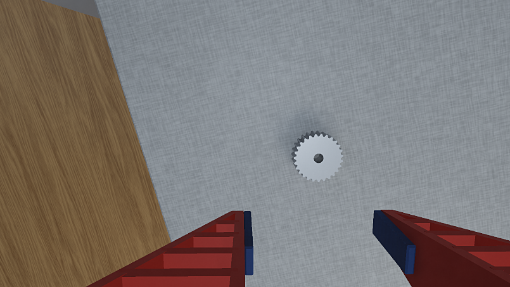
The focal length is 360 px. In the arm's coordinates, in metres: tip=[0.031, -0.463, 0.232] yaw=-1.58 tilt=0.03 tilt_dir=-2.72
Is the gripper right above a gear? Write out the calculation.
Gear: at (318, 163)
Where the gripper would land: (260, 111)
Error right in the image: about 0.058 m
Error up in the image: about -0.051 m
Image right, in the arm's axes = (cos(yaw), sin(yaw)) = (cos(-1.58), sin(-1.58)) = (-0.009, -1.000)
Image up, in the arm's axes = (-sin(yaw), cos(yaw)) = (1.000, -0.009)
Move = error right * image right + error up * image up = 0.058 * (-0.009, -1.000) + (-0.051) * (1.000, -0.009) = (-0.052, -0.058) m
New position = tip + move = (0.031, -0.463) + (-0.052, -0.058) = (-0.021, -0.521) m
Distance to move = sqrt((-0.052)^2 + (-0.058)^2) = 0.078 m
Lined up (within 0.02 m)? 0.078 >= 0.02, so no
